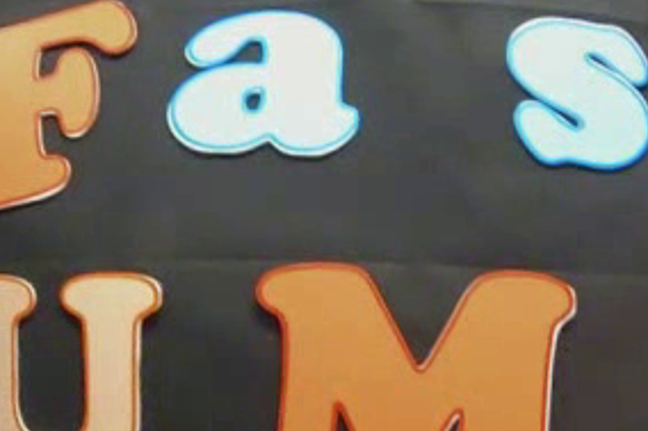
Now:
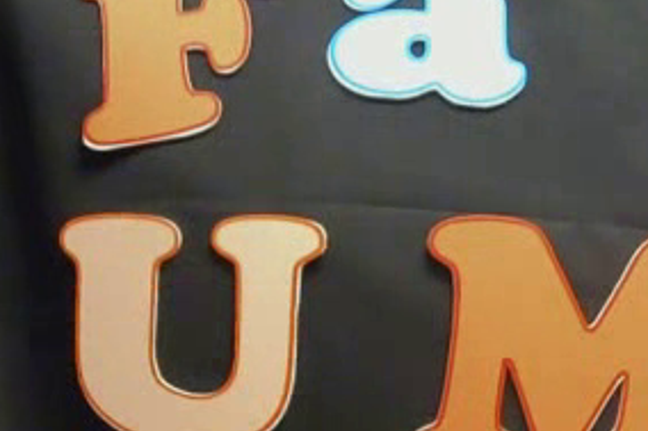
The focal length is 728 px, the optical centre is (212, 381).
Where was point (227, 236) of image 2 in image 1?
[74, 293]
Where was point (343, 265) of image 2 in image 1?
[182, 317]
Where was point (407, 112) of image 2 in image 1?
[242, 165]
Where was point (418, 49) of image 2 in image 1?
[254, 101]
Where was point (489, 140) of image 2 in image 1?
[324, 186]
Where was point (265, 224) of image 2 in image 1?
[108, 281]
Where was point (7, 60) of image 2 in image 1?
out of view
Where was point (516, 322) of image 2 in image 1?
[345, 366]
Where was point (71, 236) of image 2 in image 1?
out of view
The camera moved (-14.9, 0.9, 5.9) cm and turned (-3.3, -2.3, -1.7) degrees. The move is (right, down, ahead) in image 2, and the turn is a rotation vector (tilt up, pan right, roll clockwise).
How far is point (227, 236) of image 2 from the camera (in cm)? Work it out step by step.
Match in image 1: (74, 293)
Lens distortion: too large to triangulate
Depth ≈ 84.2 cm
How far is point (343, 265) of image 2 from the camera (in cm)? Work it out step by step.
Match in image 1: (182, 317)
Lens distortion: too large to triangulate
Depth ≈ 80.8 cm
